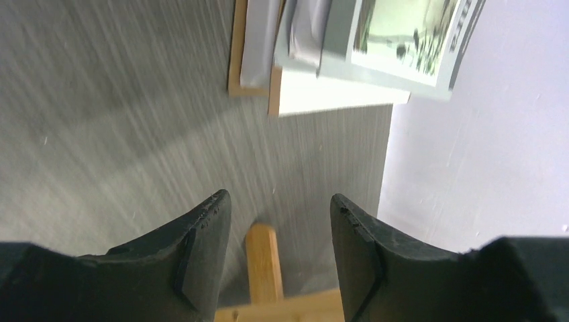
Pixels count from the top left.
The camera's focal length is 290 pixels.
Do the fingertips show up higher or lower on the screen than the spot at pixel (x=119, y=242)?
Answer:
Higher
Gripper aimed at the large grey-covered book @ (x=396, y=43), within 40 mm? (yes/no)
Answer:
No
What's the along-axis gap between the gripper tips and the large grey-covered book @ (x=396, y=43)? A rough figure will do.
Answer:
94 mm
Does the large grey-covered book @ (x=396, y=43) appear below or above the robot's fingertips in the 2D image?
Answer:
Above
